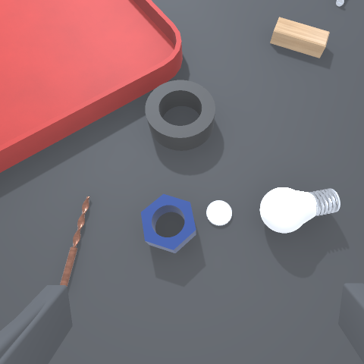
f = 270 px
> Does the tray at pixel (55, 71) lie left or right of the jaws? Use a full sentence.
To grasp the tray, the jaws have to slide left.
> What horizontal-and-vertical displacement aligns the gripper with the block at pixel (299, 37)? Use a full sentence.
The lateral and vertical move bringing the gripper in line with the block at pixel (299, 37) is 8.4 centimeters to the right and 13.6 centimeters up.
> Give the end-effector-frame move to the bulb, all three parts. Use a full sentence.
The end effector reaches the bulb with its fingertips after moving 5.5 centimeters to the right, 1.3 centimeters up and 7.0 centimeters forward.
> tool tip to the roll of tape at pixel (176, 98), in tool frame
Use a full sentence.
The arm brings its fingertips to the roll of tape by translating the gripper 2.3 centimeters to the left, 8.1 centimeters up and 13.9 centimeters forward.
